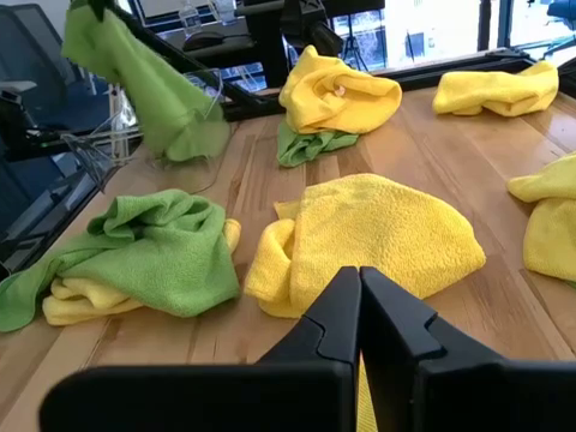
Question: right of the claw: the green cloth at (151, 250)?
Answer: no

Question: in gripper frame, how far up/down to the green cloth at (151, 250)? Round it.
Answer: down 9 centimeters

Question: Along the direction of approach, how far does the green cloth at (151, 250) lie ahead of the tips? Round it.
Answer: roughly 21 centimeters

